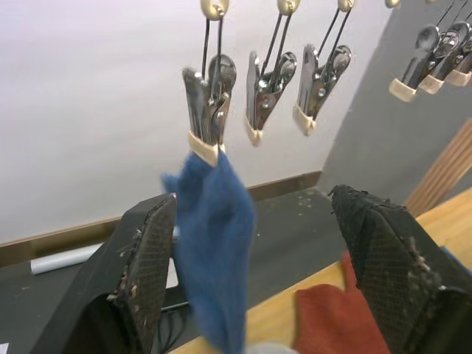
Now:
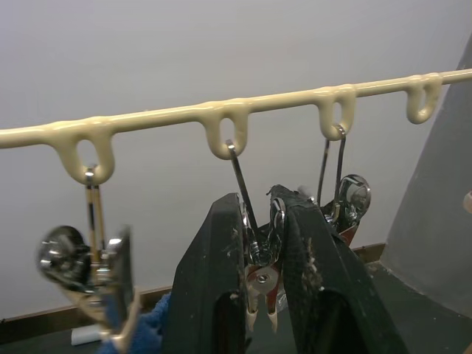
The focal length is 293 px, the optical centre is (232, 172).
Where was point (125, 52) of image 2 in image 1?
out of view
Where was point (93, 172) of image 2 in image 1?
moved
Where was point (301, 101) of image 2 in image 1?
out of view
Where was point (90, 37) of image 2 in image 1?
out of view
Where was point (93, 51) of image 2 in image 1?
out of view
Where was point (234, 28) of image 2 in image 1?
out of view
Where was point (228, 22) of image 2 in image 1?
out of view
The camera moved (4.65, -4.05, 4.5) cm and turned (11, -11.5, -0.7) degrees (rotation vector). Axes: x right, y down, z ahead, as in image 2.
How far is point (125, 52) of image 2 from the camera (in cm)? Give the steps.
Same point in image 1: out of view, so can't triangulate
Estimated depth ≈ 57.7 cm
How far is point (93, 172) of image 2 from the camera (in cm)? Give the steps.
Same point in image 1: it moved, so can't triangulate
Estimated depth ≈ 9.8 cm
